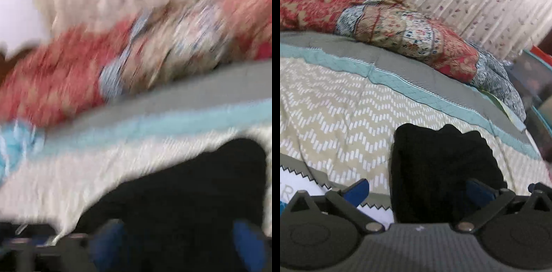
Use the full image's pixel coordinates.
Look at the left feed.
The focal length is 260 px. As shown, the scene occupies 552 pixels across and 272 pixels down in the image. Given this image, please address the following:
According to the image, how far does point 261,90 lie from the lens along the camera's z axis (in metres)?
0.437

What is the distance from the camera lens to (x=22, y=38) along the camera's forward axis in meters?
1.388

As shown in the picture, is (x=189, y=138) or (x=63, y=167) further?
(x=63, y=167)

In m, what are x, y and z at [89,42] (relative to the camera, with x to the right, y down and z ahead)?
(-0.221, -0.432, 1.150)

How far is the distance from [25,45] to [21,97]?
1.844 ft

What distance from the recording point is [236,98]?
0.463m

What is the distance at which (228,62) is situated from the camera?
612 mm

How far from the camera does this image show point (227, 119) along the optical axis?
0.418 meters

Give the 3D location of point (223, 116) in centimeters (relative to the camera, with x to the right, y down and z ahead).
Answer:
(14.9, -3.4, 43.0)

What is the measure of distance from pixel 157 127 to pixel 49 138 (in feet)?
1.597

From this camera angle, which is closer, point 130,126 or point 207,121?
point 207,121

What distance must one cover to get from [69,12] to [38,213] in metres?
1.357

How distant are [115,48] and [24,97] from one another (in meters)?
0.415

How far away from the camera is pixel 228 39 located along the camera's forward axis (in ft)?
1.882

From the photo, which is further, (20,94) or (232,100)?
(20,94)

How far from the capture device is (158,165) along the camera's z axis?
0.401m

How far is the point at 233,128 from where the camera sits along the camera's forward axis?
1.259ft
